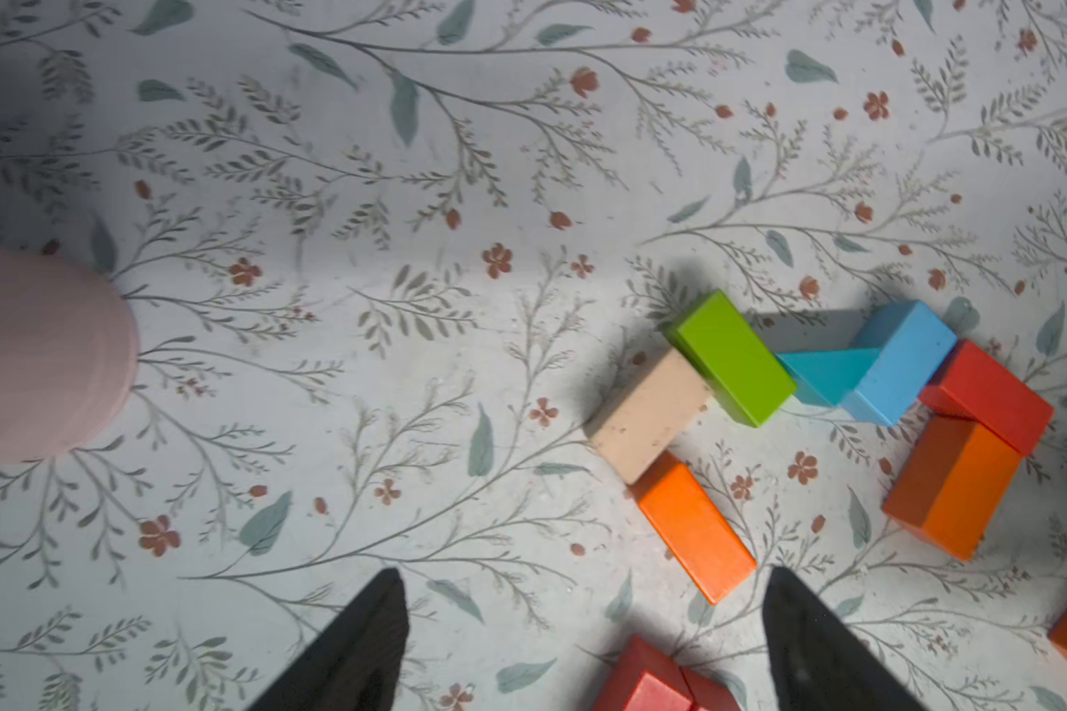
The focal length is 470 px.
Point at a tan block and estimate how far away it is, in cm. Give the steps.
Position in the image: (664, 398)
Edge pixels: (605, 459), (694, 368)
Apparent size = √((694 − 605)² + (459 − 368)²) = 127 px
Actual size ≈ 5.8 cm
Distance from the camera = focal length × actual size ÷ apparent size = 470 × 5.8 ÷ 127 = 21.5 cm
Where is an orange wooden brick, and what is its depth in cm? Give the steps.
Position in the image: (678, 509)
Edge pixels: (666, 544), (716, 508)
Apparent size = √((716 − 666)² + (544 − 508)²) = 62 px
Actual size ≈ 2.8 cm
Distance from the camera = focal length × actual size ÷ apparent size = 470 × 2.8 ÷ 62 = 21.2 cm
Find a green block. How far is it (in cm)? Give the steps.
Position in the image: (711, 336)
Edge pixels: (691, 310), (774, 411)
Apparent size = √((774 − 691)² + (411 − 310)²) = 131 px
Actual size ≈ 6.1 cm
Distance from the camera = focal length × actual size ÷ apparent size = 470 × 6.1 ÷ 131 = 21.9 cm
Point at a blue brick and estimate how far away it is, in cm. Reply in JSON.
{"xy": [829, 374], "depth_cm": 23.3}
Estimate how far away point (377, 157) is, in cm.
24.9
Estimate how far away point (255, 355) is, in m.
0.236
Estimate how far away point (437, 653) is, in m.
0.235
